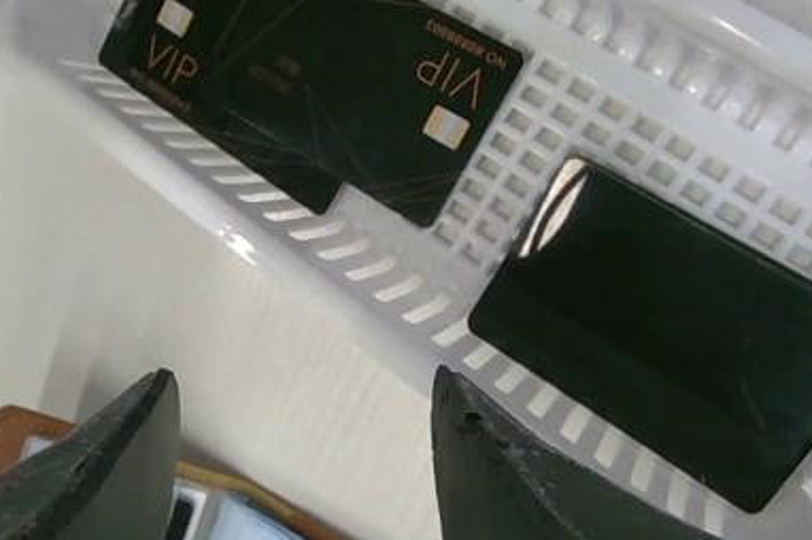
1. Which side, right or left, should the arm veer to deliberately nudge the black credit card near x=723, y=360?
Right
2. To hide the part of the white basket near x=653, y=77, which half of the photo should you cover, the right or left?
Right
